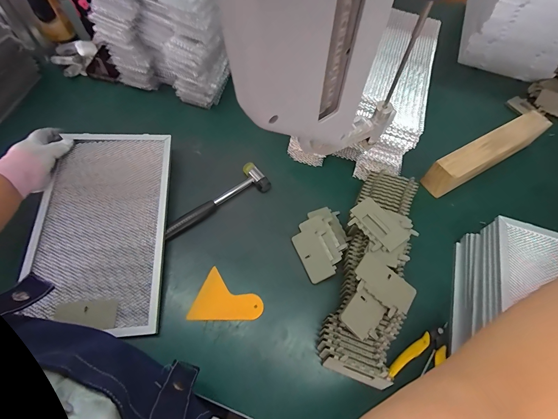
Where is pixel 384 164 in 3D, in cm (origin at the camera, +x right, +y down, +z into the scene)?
(19.0, -8.1, 51.8)

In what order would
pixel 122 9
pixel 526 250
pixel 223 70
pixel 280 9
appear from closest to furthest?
pixel 280 9 < pixel 526 250 < pixel 122 9 < pixel 223 70

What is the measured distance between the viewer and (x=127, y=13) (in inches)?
19.49

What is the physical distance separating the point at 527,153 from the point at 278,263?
57.3cm

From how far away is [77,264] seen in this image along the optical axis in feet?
1.468

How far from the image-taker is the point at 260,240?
1.597 feet

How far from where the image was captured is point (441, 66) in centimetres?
72.2

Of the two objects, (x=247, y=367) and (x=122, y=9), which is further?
(x=122, y=9)

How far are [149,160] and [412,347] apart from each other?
51.8 cm

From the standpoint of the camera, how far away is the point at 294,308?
44.0cm

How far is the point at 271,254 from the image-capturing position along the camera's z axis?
0.478m

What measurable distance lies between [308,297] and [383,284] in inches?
4.50

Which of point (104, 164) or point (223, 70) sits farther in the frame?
point (223, 70)

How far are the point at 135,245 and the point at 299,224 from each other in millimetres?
269

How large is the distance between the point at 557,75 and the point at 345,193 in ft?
2.046

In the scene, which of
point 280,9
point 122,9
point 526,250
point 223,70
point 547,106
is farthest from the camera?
point 547,106

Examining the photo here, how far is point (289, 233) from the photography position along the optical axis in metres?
0.496

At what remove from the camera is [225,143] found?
23.09 inches

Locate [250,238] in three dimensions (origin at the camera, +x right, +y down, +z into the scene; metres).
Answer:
(-0.048, 0.049, 0.487)

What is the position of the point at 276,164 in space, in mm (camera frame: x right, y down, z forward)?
(-5, -87, 565)

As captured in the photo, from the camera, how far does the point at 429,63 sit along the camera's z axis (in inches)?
21.04

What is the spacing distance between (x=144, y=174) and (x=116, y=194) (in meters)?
0.057

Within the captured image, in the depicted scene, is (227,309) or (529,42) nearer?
(227,309)
